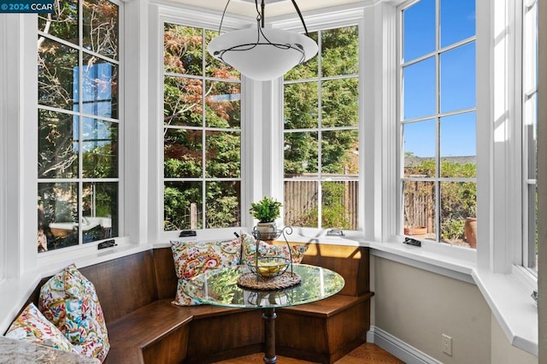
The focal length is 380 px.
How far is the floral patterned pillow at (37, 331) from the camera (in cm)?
151.4
